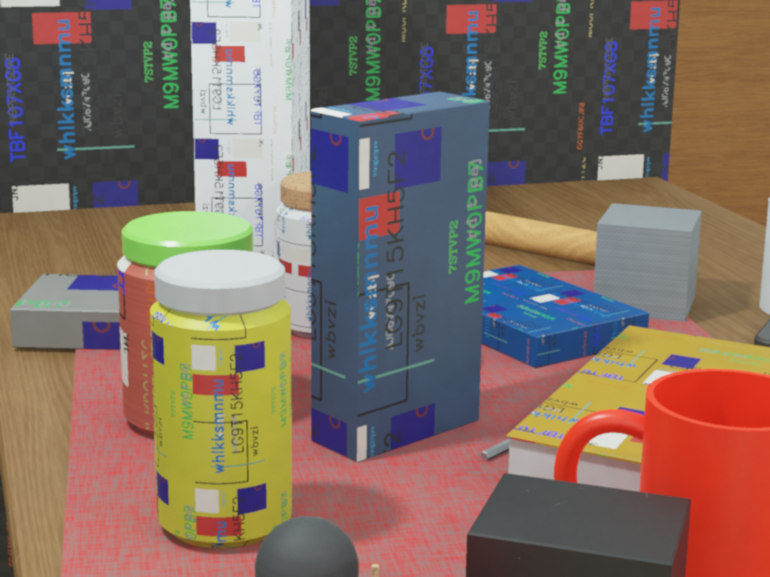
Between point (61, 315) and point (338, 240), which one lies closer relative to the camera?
point (338, 240)

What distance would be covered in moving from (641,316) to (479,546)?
1.422 ft

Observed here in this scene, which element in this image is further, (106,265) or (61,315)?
(106,265)

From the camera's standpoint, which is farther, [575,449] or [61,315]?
[61,315]

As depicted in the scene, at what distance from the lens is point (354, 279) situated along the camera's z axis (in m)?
0.74

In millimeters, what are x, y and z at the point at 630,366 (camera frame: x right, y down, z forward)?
(136, 43, 825)

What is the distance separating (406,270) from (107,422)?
7.54 inches

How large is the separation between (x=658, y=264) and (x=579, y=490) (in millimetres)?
442

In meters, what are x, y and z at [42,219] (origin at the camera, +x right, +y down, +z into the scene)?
(-0.290, -0.058, 1.258)

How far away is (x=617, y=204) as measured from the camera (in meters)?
1.05

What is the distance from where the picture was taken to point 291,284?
949 millimetres

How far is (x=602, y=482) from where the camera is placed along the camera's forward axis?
0.71 meters

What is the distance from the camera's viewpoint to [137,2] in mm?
1262

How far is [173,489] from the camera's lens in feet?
2.19

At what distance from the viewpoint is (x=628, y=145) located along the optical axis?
1433 millimetres

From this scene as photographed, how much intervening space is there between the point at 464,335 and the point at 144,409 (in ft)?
0.57

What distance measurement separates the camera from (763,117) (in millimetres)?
4504
